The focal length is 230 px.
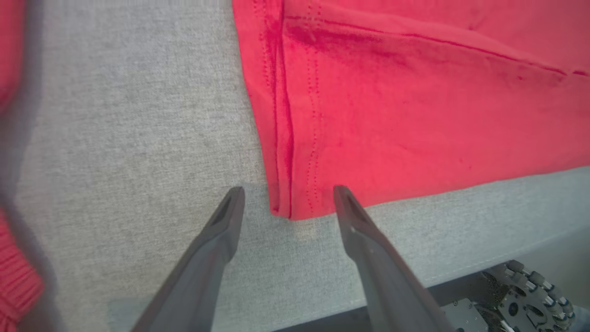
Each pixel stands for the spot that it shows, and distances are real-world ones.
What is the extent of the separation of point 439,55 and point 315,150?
3.76 inches

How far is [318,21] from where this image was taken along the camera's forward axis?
0.366ft

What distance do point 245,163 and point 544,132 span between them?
0.209 m

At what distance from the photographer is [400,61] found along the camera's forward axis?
0.425 feet

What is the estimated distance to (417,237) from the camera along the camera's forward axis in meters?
0.144

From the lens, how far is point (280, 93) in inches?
4.60

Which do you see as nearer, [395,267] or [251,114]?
[395,267]

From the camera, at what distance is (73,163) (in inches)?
4.06

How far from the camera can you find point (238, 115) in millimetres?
118

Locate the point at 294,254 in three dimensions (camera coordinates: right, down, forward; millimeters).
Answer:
(0, 45, 129)

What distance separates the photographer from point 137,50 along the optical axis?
108 millimetres

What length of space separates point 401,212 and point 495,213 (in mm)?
79

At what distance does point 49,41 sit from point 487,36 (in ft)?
0.824

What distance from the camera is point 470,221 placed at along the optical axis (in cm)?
15.3

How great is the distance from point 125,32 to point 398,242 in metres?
0.190

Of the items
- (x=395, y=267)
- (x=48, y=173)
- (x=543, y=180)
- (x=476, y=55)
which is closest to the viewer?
(x=395, y=267)

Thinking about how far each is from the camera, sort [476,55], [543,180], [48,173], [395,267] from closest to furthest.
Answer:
[395,267] < [48,173] < [476,55] < [543,180]

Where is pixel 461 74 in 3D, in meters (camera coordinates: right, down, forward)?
(0.104, -0.064, 0.137)

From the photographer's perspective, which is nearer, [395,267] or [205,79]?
[395,267]

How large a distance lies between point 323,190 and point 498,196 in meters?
0.134

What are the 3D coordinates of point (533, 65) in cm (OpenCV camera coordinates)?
(15.9, -7.4, 14.1)

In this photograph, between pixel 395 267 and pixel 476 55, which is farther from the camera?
pixel 476 55

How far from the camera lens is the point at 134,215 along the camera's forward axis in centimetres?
11.0
